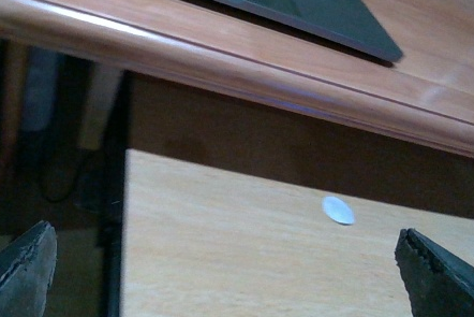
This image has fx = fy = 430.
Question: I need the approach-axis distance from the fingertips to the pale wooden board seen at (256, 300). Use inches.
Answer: 3.0 in

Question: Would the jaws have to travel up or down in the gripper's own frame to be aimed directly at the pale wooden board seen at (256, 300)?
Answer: down

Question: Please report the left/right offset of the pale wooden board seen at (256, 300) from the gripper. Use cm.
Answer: right: 2.7 cm

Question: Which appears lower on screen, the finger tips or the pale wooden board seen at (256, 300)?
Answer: the pale wooden board seen at (256, 300)

